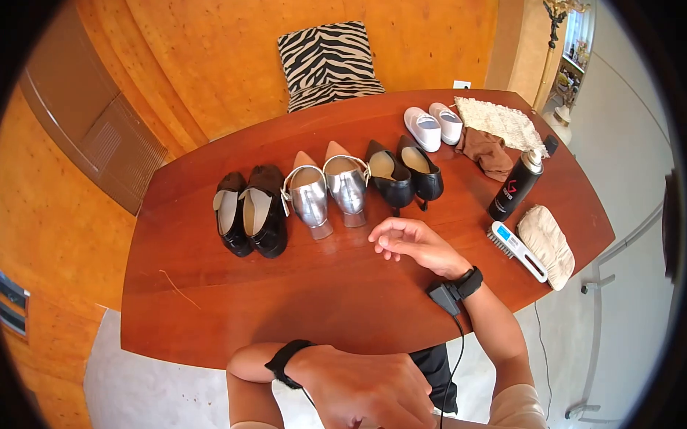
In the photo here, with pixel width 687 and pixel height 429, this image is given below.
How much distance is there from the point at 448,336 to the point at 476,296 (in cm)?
13.2

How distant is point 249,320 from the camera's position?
15.19 inches

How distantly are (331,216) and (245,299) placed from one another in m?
0.252

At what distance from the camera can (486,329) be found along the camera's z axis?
0.281 meters

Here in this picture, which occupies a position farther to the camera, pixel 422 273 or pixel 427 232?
pixel 422 273

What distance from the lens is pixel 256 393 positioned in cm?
24.6

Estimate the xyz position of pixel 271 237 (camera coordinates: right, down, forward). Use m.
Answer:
(-0.140, 0.044, 0.428)

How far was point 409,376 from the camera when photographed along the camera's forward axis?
13.5 centimetres

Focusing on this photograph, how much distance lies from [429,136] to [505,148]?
258 mm

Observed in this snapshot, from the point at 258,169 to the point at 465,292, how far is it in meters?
0.527

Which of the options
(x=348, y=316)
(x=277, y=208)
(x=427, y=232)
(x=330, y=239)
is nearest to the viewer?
(x=427, y=232)

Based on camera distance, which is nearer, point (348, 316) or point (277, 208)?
point (348, 316)

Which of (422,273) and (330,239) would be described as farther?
(330,239)

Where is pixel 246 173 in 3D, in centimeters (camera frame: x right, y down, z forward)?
(-27.4, -12.0, 59.5)

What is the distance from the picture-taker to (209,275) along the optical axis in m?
0.450

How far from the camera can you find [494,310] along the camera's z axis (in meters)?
0.281

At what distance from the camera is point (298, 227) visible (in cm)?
48.2

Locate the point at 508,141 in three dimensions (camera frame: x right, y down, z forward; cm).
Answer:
(50.3, -23.0, 52.8)

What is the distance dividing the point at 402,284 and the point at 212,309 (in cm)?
40.1

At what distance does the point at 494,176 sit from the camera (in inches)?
18.46

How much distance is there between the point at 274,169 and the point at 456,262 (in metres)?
0.452

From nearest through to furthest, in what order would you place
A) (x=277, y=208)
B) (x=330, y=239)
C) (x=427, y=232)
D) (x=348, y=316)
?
(x=427, y=232) → (x=348, y=316) → (x=277, y=208) → (x=330, y=239)

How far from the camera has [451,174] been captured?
19.88 inches
